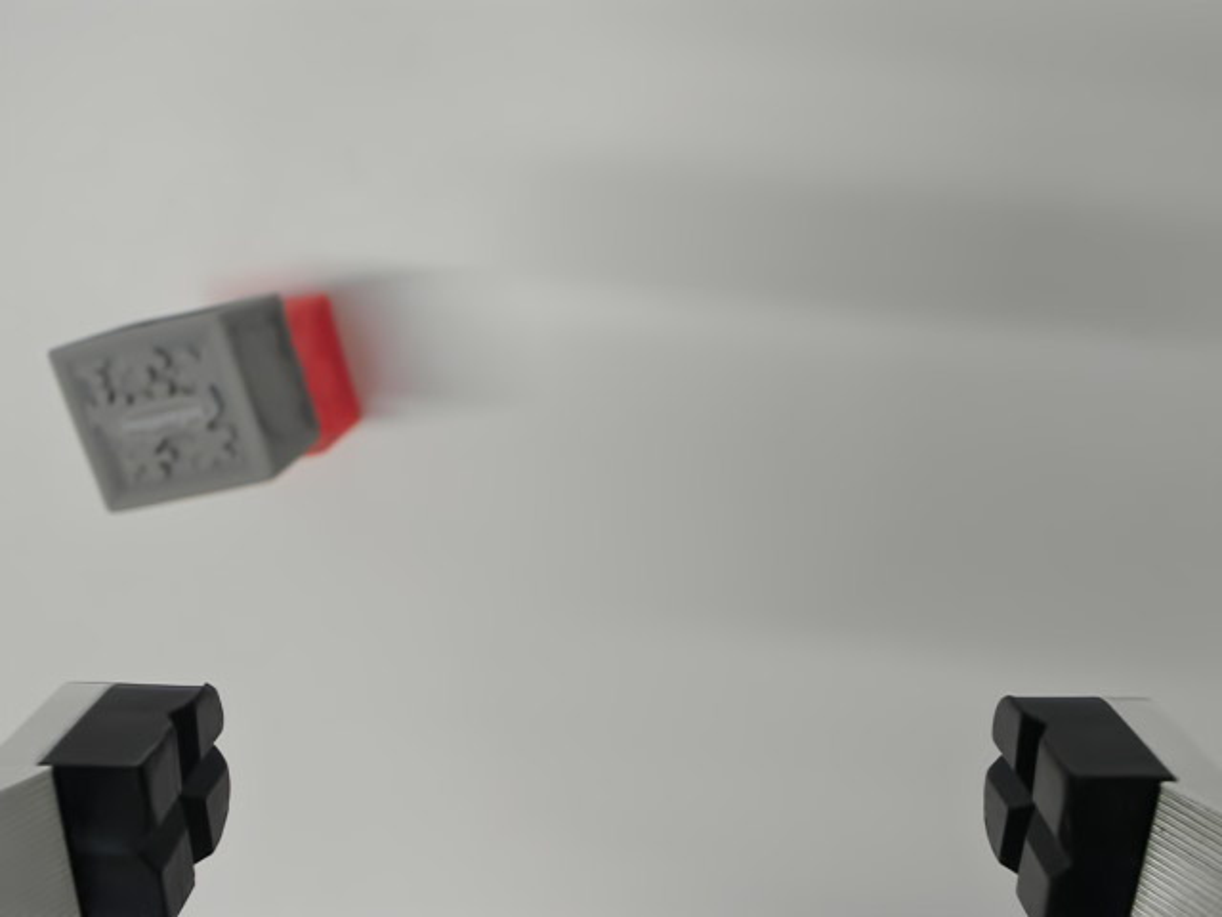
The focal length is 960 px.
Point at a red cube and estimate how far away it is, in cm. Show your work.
Pixel: (329, 367)
Endpoints: (313, 294), (337, 441)
Span in the image = sqrt((337 - 313)^2 + (441 - 294)^2) = 149 px
True span ≈ 5.9 cm
Depth = focal length * true span / span in the image = 960 * 5.9 / 149 = 38.0 cm
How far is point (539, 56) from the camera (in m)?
0.369
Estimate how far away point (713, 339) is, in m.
0.396
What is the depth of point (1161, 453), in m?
0.404
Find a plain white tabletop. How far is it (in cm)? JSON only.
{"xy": [764, 533], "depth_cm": 41.7}
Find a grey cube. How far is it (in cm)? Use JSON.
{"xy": [180, 400], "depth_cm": 29.8}
